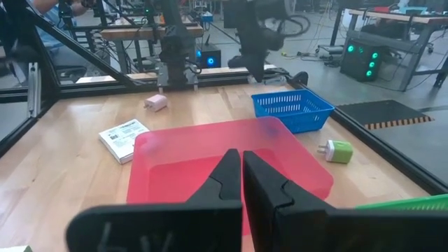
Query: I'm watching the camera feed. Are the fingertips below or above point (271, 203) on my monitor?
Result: above
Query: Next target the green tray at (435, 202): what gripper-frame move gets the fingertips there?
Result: 9.9in right, 5.3in down and 5.3in forward
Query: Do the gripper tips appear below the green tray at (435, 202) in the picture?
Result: no
